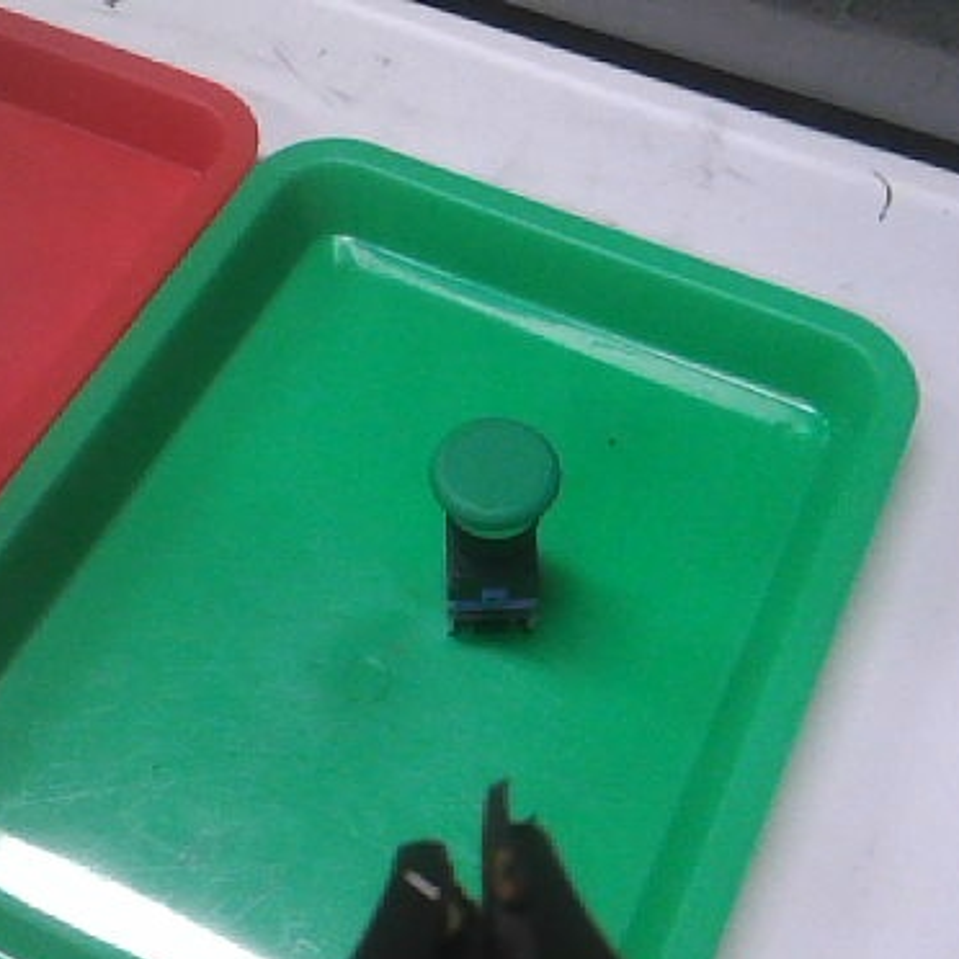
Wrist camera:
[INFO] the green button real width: 3.7 centimetres
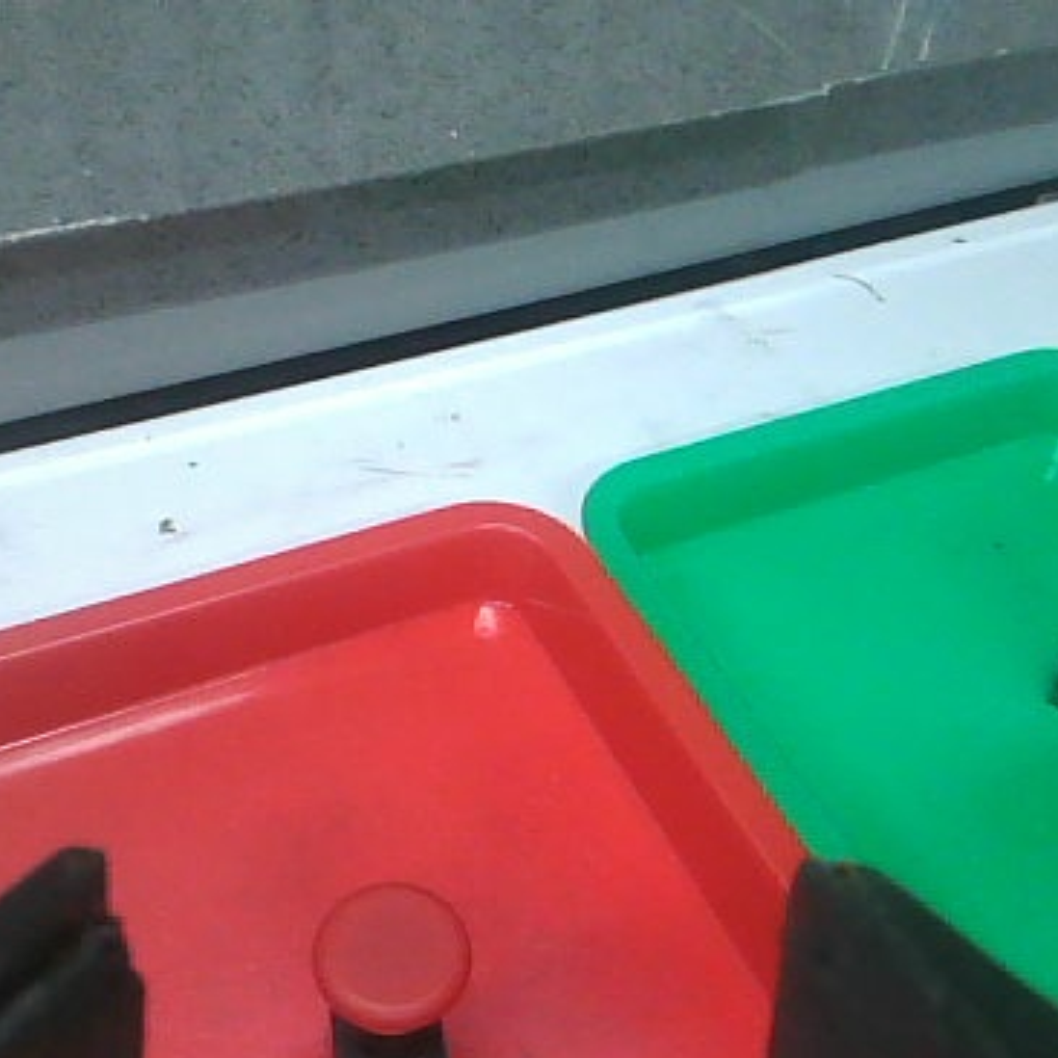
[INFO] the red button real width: 3.7 centimetres
